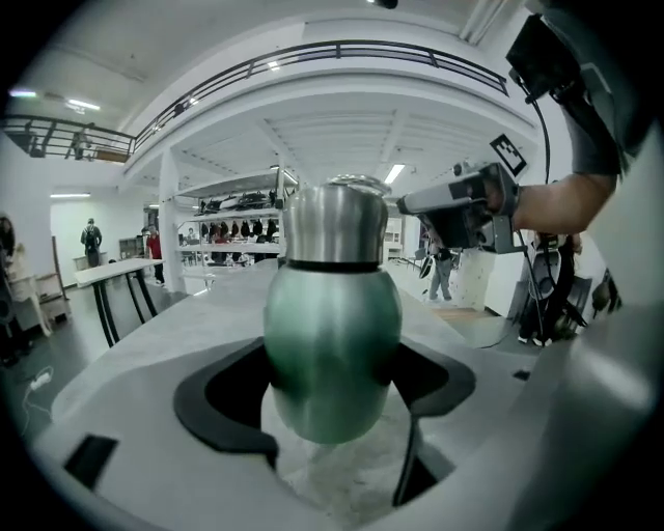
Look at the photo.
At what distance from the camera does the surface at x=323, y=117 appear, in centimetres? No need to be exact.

The depth is 180 centimetres.

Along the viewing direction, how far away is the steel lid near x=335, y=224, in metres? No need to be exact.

I'd say 0.07 metres.

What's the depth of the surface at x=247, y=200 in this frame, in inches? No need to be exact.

Depth: 64 inches.

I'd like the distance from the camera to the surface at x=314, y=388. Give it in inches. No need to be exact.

About 3 inches from the camera.

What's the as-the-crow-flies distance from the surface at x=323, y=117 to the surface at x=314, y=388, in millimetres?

Around 2772 millimetres, point to point.

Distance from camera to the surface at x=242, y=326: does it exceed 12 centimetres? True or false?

true

